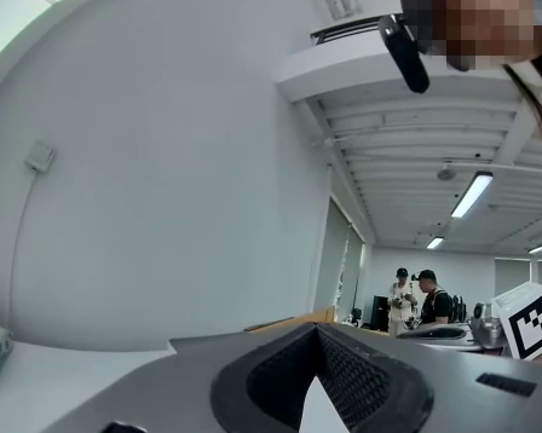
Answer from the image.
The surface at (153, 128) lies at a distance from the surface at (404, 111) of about 184.2 cm.
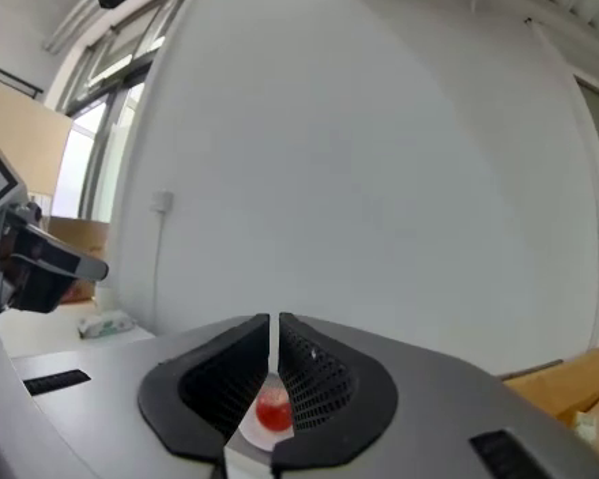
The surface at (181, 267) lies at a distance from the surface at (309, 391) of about 77.7 cm.
